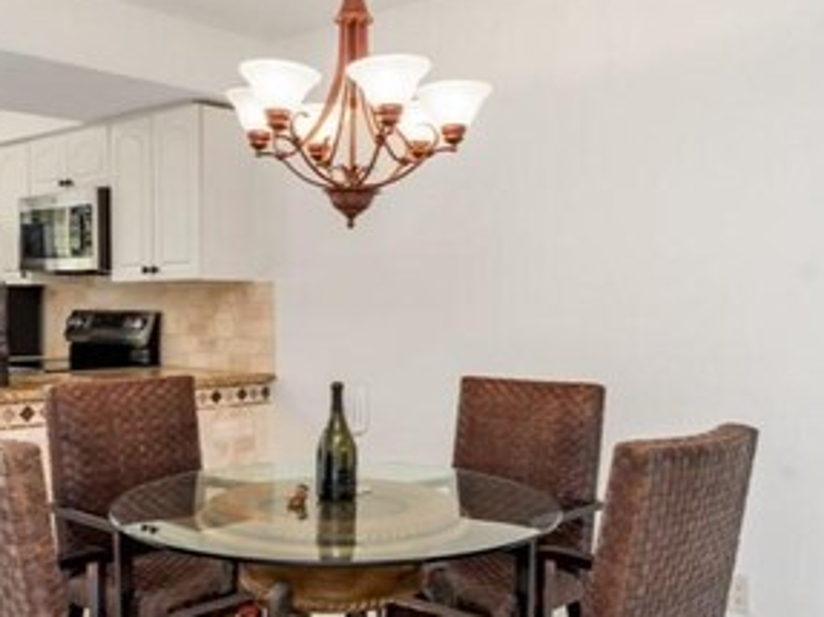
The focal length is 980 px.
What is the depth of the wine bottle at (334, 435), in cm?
240.2
